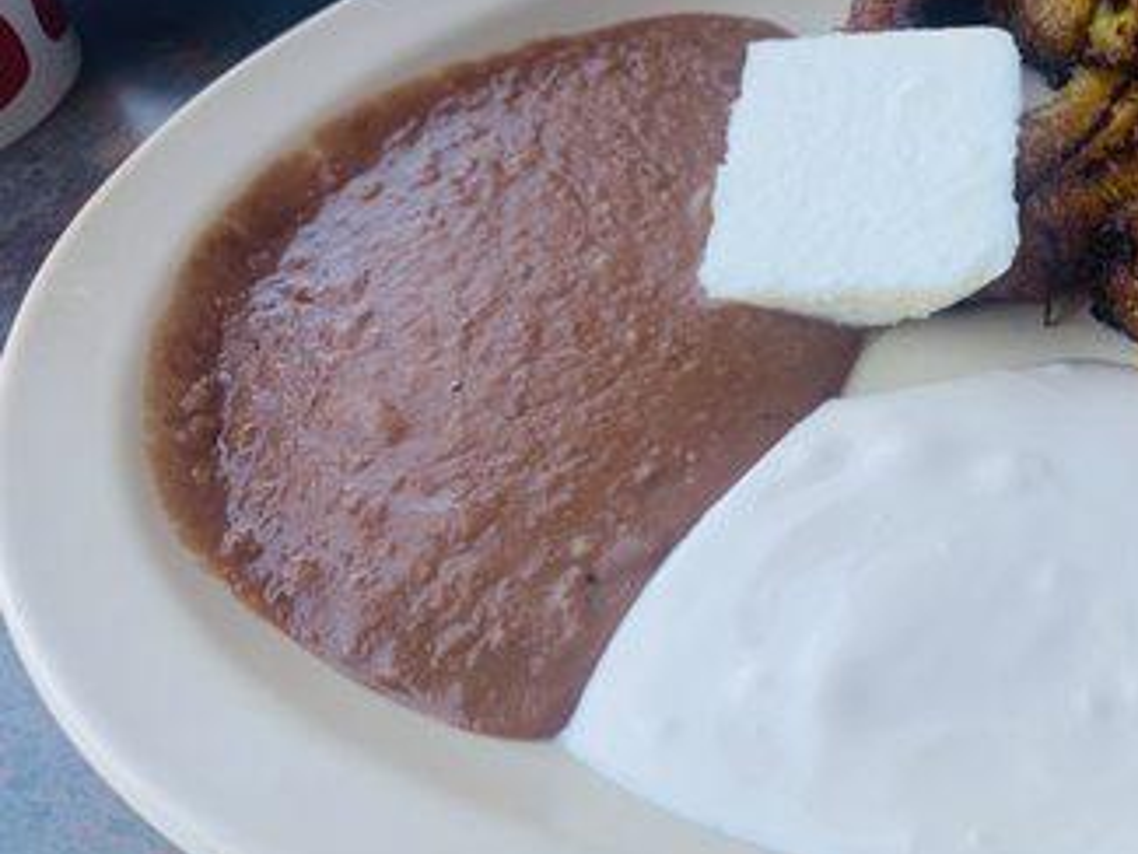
In camera coordinates, the block of white cheese has a depth of 41.9 cm.
From the viewpoint of this photo, the bean puree is 41.1 cm away.
As the crow flies, the bean puree @ (477, 365) to the surface at (1041, 582) is 9.6 cm.
The camera depth at the surface at (421, 428) is 40.2 cm.
Measured in 3D, the distance from the block of white cheese @ (870, 176) to the surface at (421, 428) is 7.7 cm.
Looking through the camera, the surface at (1041, 582) is about 37.0 cm away.
By my estimate, the surface at (950, 425) is 39.6 cm from the camera.
